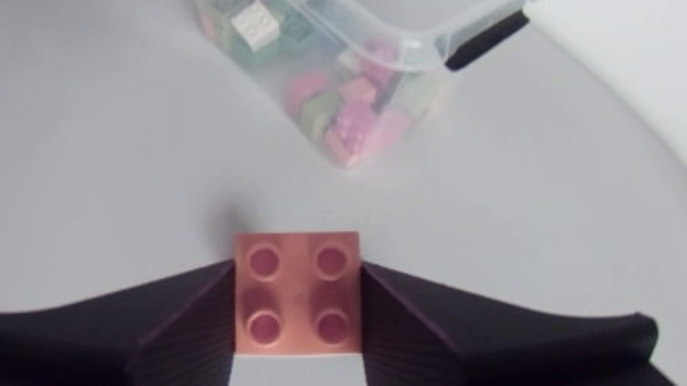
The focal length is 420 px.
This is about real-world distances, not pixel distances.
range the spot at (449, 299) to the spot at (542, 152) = 15.4 in
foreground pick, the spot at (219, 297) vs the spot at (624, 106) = the spot at (219, 297)
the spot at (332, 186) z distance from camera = 13.5 in
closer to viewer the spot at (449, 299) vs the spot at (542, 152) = the spot at (449, 299)
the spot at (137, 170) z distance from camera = 12.5 in
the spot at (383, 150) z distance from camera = 14.3 in
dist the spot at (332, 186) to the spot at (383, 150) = 2.3 in
